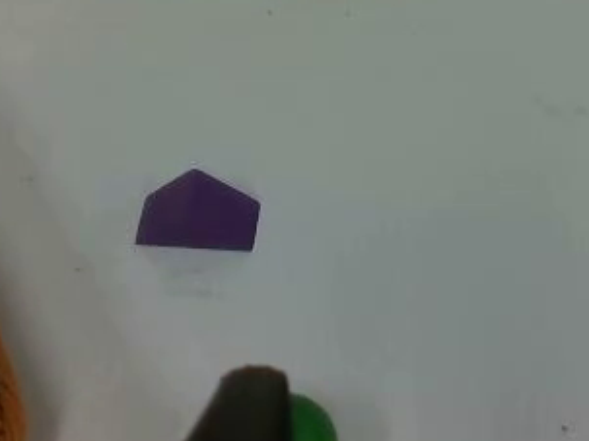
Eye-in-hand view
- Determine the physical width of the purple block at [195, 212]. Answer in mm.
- roughly 58mm
